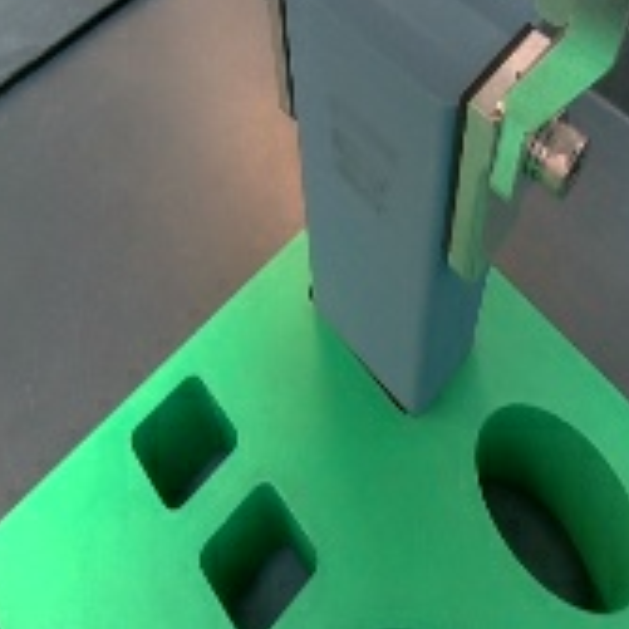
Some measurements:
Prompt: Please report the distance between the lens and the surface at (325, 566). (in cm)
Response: Roughly 17.3 centimetres from the viewpoint.

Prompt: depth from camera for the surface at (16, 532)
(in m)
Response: The depth is 0.185 metres.

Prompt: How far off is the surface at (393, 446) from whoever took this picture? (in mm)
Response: Approximately 185 millimetres.

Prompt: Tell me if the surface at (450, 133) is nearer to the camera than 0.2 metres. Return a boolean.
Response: True

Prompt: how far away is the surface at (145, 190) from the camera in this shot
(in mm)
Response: Roughly 303 millimetres.

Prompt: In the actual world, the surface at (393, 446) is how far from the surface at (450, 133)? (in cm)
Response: 9.4 centimetres or so.

